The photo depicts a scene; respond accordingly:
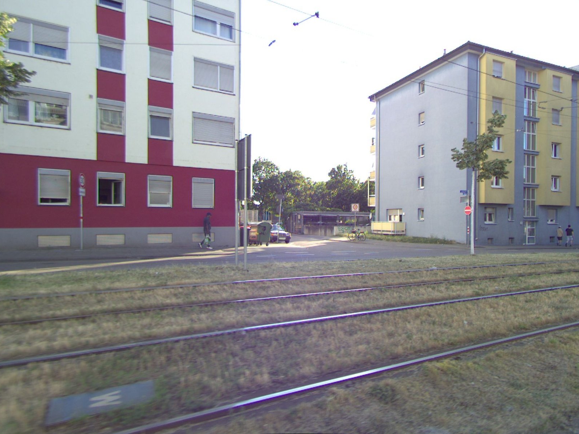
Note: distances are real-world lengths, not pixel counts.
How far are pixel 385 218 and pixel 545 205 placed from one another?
557 inches

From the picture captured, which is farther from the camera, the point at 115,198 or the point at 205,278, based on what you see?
the point at 115,198

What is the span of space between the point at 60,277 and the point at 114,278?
1.22 metres

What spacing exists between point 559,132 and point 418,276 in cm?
3182

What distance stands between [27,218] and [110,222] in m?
3.05

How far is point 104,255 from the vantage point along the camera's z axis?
1441cm

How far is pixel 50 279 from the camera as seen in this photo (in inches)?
280

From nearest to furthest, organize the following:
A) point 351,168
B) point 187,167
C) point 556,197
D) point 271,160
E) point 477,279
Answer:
point 477,279 < point 187,167 < point 556,197 < point 271,160 < point 351,168

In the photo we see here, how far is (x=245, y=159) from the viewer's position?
9.28m

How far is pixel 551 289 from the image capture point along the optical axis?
6487 mm

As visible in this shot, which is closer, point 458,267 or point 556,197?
point 458,267

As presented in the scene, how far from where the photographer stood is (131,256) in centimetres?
1346

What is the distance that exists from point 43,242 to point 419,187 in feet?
91.0

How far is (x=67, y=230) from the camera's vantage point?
52.8ft

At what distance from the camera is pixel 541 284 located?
6983 millimetres

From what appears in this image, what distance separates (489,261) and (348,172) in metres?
52.2

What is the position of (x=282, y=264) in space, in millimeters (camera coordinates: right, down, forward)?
(-191, 1237, 9587)

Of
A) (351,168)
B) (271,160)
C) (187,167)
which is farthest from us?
(351,168)

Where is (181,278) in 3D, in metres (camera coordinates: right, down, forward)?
(-2.07, 1.14, 6.94)

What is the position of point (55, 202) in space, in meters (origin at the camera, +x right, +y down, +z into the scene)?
(-10.09, -0.60, 15.88)

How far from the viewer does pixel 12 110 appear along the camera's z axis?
1520 cm

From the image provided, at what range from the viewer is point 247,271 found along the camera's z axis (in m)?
8.01
